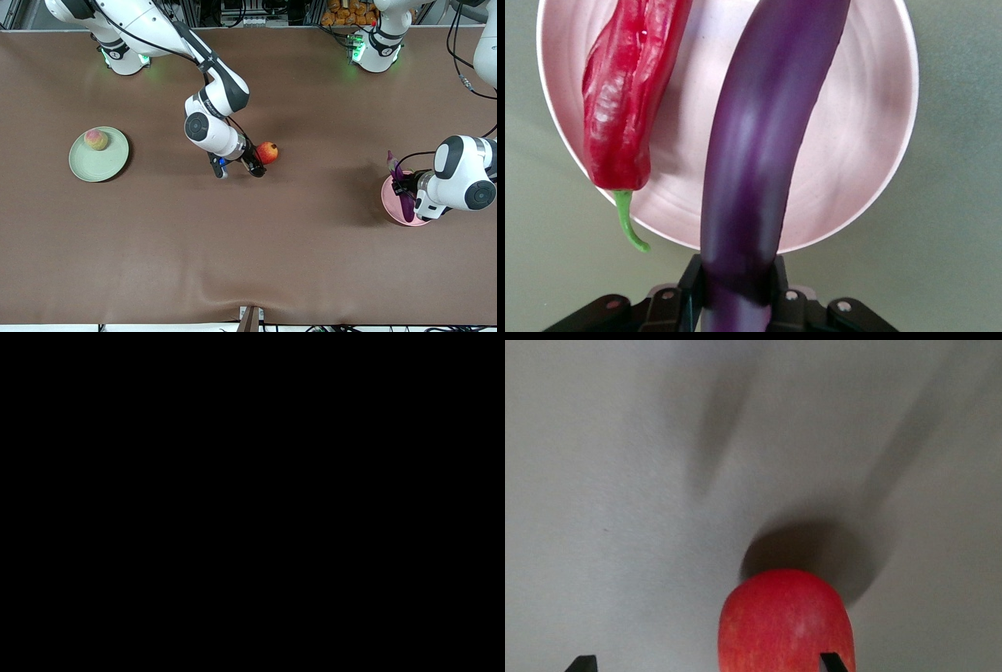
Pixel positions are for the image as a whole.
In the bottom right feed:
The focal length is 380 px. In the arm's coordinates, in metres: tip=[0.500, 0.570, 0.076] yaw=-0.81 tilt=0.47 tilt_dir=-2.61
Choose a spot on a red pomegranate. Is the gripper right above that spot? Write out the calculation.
Red pomegranate: at (785, 644)
Going straight down, the gripper lands at: (728, 555)
Gap right in the picture ≈ 0.033 m
Gap up in the picture ≈ 0.000 m
Picture right, in the arm's axes = (cos(yaw), sin(yaw)) = (cos(-0.81), sin(-0.81)) = (0.689, -0.724)
Picture up, in the arm's axes = (-sin(yaw), cos(yaw)) = (0.724, 0.689)
Move = gap right × picture right + gap up × picture up = 0.033 × (0.689, -0.724) + 0.000 × (0.724, 0.689) = (0.023, -0.024) m
New position = tip + move = (0.500, 0.570) + (0.023, -0.024) = (0.523, 0.546) m
Distance to move = √(0.023² + (-0.024)²) = 0.033 m
Lined up (within 0.02 m)? 0.033 ≥ 0.02, so no
